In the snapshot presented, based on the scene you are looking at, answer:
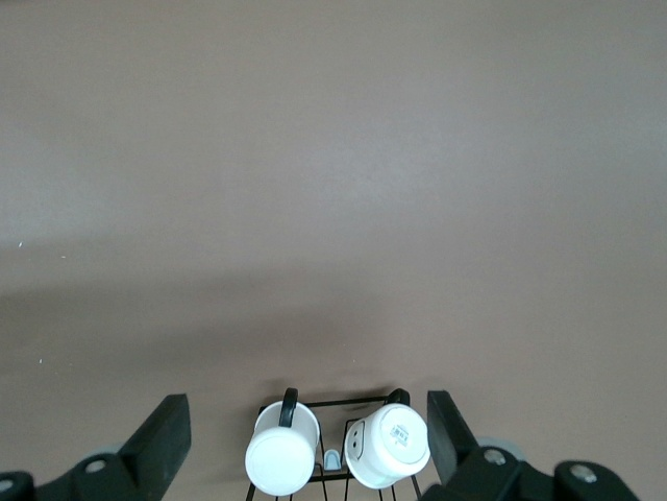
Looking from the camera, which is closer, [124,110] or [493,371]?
[124,110]

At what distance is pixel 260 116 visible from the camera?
60.3cm

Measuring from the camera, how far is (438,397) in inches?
5.50

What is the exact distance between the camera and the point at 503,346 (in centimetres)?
64.9

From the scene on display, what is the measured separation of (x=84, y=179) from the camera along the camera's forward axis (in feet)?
2.00

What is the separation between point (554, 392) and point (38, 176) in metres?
0.89

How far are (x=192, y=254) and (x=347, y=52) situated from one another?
0.38 metres

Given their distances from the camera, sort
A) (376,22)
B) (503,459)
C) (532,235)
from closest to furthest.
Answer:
(503,459)
(376,22)
(532,235)

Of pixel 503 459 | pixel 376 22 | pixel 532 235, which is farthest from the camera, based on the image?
pixel 532 235

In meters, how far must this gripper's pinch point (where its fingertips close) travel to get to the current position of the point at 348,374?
0.51

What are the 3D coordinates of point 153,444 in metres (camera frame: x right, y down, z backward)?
(-0.055, 0.057, -0.120)

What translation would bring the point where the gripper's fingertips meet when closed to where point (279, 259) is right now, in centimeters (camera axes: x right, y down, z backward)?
(-7.7, -4.9, -46.4)

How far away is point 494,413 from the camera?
66.2 centimetres

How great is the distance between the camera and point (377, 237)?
2.055ft

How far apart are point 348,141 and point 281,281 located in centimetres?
23.7

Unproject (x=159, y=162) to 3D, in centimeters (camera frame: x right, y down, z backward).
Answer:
(-26.7, -13.6, -60.8)

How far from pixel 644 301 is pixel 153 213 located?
79.0 centimetres

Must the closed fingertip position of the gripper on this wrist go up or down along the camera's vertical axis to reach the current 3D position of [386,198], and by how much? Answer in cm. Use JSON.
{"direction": "up", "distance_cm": 14.1}

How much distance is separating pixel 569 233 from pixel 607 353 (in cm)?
21.0

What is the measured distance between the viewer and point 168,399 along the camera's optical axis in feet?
0.47

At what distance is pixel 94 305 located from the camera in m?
0.63

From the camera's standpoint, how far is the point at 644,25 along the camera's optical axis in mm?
597

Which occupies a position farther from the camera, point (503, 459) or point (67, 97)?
point (67, 97)

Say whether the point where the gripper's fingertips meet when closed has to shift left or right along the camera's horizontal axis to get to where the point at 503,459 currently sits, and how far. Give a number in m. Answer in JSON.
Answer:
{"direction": "right", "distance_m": 0.053}

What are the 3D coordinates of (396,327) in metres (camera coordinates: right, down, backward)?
(0.096, 0.119, -0.643)

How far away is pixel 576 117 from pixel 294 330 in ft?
1.79
